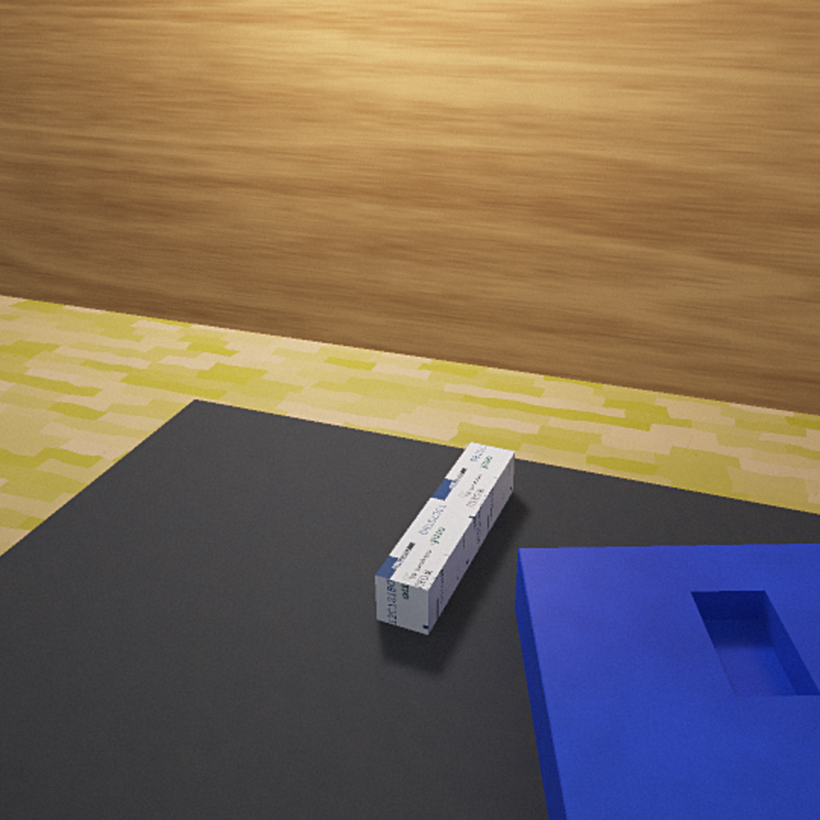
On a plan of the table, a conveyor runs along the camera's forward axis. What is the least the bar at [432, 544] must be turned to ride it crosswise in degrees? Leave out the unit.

66

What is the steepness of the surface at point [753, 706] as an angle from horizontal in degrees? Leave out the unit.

0

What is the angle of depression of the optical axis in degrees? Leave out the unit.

29

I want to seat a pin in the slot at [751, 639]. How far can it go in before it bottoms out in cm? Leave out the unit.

1.5

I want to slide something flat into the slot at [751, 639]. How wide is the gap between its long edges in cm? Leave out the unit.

2.9

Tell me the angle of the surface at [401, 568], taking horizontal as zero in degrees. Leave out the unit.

0

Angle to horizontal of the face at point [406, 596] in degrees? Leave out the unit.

90

